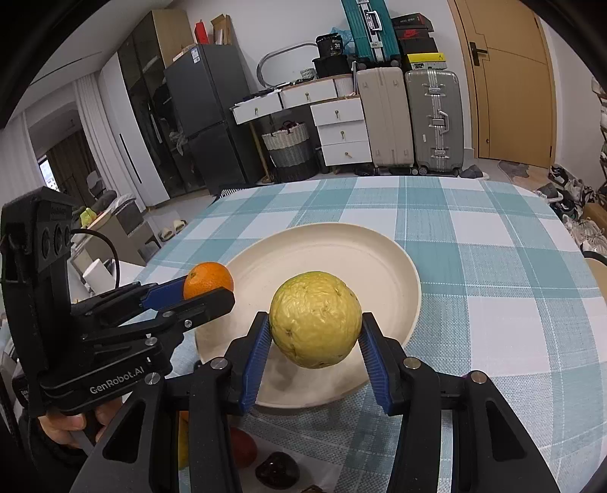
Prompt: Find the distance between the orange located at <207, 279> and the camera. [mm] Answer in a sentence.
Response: Seen from the camera, the orange located at <207, 279> lies at a depth of 183 mm.

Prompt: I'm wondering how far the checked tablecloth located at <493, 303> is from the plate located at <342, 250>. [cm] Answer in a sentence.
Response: The direct distance between the plate located at <342, 250> and the checked tablecloth located at <493, 303> works out to 17.1 cm.

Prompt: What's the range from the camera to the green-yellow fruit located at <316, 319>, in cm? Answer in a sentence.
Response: The distance from the camera to the green-yellow fruit located at <316, 319> is 10.1 cm.

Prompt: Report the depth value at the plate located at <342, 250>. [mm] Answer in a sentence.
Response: Along the camera's viewing axis, the plate located at <342, 250> is 259 mm out.

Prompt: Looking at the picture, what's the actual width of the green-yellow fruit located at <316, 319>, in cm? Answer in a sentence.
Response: The span of the green-yellow fruit located at <316, 319> from edge to edge is 4.6 cm.

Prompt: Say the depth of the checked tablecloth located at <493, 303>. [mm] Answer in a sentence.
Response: From the lens, the checked tablecloth located at <493, 303> is about 165 mm away.

